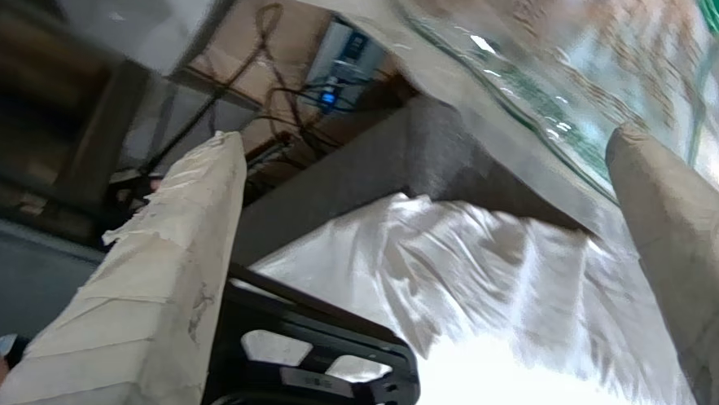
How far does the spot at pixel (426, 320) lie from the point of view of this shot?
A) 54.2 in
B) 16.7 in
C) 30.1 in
C
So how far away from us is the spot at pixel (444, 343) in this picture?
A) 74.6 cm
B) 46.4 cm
A
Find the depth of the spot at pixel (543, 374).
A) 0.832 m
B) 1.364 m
A
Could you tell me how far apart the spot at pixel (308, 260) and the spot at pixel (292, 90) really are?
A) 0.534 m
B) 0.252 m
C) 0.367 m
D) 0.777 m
C
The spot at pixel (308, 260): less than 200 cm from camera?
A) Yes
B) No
A
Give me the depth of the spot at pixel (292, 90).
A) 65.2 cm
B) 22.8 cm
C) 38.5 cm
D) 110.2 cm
D
